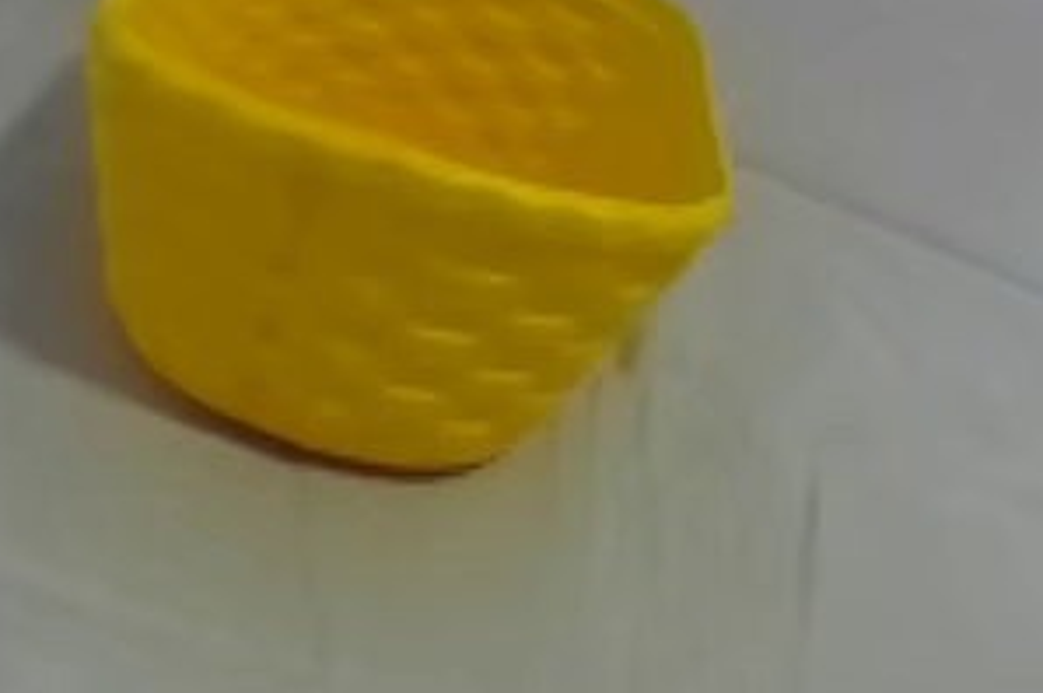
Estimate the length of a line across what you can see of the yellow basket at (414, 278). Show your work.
Physical size ≈ 17.7 cm
Opposite edges: (88, 43), (658, 296)
Size in pixels = √((658 - 88)² + (296 - 43)²) = 624 px
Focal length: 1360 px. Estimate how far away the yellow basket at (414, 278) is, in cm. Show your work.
Distance = focal length × physical size / size in pixels = 1360 × 17.7 / 624 = 38.6 cm
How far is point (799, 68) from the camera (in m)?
0.649
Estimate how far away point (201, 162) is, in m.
0.352
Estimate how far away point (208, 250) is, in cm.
37.1
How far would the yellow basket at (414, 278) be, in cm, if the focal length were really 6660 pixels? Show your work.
Distance = focal length × physical size / size in pixels = 6660 × 17.7 / 624 = 188.9 cm
